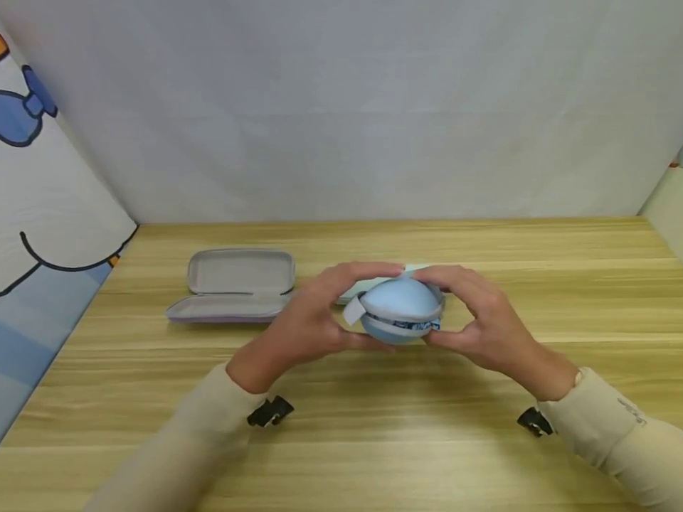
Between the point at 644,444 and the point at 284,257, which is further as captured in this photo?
the point at 284,257

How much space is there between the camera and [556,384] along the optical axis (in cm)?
32.8

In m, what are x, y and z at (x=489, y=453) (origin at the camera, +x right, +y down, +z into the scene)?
(0.174, 0.258, 0.415)

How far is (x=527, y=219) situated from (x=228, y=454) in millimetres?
662

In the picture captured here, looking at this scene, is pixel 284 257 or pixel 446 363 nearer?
pixel 446 363

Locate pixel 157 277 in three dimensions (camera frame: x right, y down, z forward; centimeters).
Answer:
(-33.7, 4.5, 69.2)

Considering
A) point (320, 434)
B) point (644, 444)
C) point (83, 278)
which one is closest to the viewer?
point (644, 444)

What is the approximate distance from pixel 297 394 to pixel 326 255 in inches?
10.97

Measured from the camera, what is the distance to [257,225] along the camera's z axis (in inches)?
28.94

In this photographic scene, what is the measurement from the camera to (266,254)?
25.02 inches

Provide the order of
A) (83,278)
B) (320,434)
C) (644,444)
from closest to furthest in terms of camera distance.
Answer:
(644,444)
(320,434)
(83,278)

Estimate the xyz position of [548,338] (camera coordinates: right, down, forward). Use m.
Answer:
(0.313, 0.139, 0.526)

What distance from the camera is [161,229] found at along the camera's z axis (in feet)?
2.454

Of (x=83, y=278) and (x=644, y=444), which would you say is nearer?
(x=644, y=444)

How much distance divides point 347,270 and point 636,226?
64.9cm

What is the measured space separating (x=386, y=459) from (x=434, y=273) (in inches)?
10.09

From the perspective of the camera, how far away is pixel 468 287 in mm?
356

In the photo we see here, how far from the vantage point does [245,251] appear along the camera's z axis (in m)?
0.638

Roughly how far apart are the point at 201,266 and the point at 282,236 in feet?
0.513

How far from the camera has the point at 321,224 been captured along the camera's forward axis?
727mm

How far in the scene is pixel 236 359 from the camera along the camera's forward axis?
0.363m

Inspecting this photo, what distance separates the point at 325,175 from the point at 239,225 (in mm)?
210

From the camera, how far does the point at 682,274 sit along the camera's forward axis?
0.578 metres
